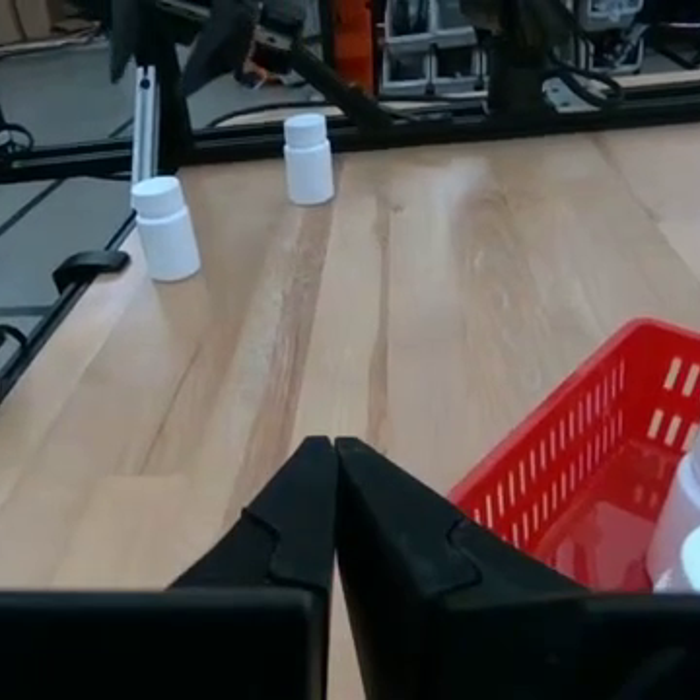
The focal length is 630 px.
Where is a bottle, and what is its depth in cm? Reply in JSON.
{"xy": [310, 156], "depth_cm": 54.3}
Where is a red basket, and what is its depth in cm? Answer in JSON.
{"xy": [564, 489], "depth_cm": 25.4}
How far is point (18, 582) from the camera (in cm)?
27.2
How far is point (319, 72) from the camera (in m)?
0.624
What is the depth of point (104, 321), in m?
0.449
